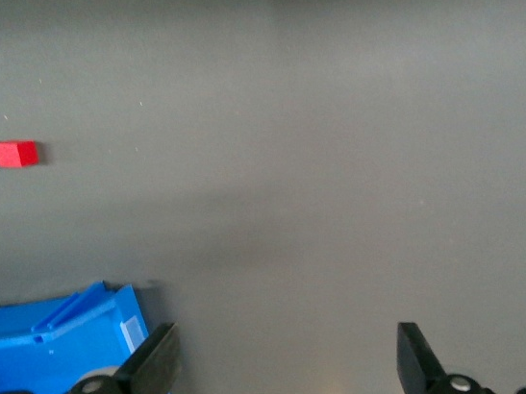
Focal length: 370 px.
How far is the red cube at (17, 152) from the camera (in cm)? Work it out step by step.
True span ≈ 4.0 cm
Edge pixels: (17, 140), (17, 167)
Apparent span = 167 − 140 = 27 px
Distance = focal length × true span / apparent span = 370 × 4.0 / 27 = 54.8 cm
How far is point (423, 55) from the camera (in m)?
0.526
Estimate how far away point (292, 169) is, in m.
0.581
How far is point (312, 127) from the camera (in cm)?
56.0
